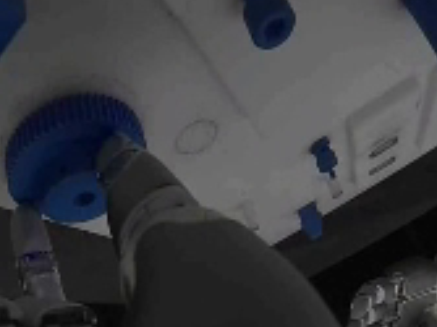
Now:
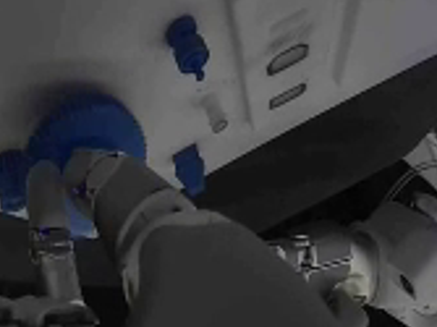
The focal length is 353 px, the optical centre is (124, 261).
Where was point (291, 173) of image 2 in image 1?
[383, 207]
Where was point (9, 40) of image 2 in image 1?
[228, 164]
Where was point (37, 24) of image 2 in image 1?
[245, 155]
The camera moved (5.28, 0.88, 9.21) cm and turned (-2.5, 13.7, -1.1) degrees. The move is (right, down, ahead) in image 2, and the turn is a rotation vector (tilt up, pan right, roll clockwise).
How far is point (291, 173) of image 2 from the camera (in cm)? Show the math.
Same point in image 1: (383, 207)
Lens distortion: too large to triangulate
Depth ≈ 37.6 cm
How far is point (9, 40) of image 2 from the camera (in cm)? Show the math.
Same point in image 1: (228, 164)
Lens distortion: too large to triangulate
Depth ≈ 11.0 cm
